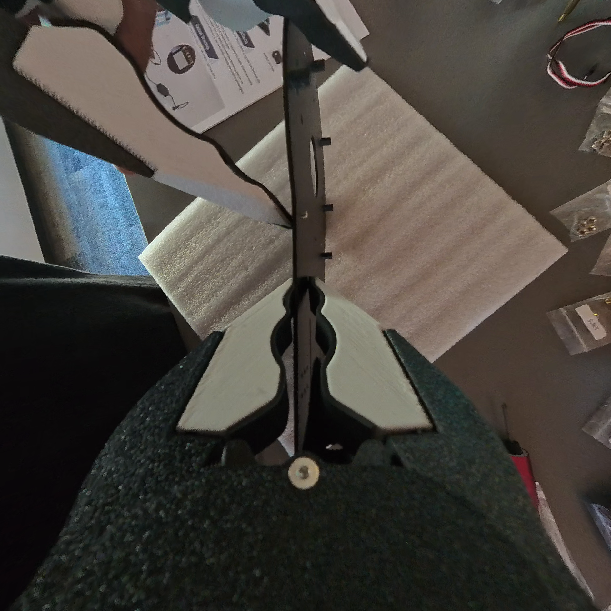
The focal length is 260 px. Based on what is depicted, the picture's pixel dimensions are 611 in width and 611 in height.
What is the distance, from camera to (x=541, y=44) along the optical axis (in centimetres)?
24.8

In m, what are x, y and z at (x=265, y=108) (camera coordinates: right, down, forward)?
(-0.043, -0.214, 0.284)

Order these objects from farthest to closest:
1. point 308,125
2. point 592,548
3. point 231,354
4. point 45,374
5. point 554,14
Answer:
point 554,14 → point 592,548 → point 45,374 → point 308,125 → point 231,354

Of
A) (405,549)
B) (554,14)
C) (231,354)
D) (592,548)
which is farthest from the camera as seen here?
(554,14)

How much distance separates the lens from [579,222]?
9.05 inches

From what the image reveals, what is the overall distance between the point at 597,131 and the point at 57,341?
1.581ft

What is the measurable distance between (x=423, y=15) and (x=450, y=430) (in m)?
0.395

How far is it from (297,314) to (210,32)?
0.376 meters

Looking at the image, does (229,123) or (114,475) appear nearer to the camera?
(114,475)

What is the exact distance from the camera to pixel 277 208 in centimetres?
12.4

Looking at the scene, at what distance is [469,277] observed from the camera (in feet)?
0.781

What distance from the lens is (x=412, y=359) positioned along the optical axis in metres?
0.083

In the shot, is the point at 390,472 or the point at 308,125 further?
the point at 308,125

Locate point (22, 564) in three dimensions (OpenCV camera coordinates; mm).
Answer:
(-144, 132, 132)

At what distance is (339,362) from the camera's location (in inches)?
3.21

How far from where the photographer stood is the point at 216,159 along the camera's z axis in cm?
10.5

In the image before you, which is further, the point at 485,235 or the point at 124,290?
the point at 124,290

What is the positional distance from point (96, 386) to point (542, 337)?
0.368m

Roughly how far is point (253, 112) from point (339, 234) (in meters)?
0.170

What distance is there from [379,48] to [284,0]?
0.797 ft

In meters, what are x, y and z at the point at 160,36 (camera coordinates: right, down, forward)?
(-0.171, -0.316, 0.309)

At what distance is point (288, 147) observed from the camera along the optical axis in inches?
4.43

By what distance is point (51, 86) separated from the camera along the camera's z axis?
8.0 centimetres
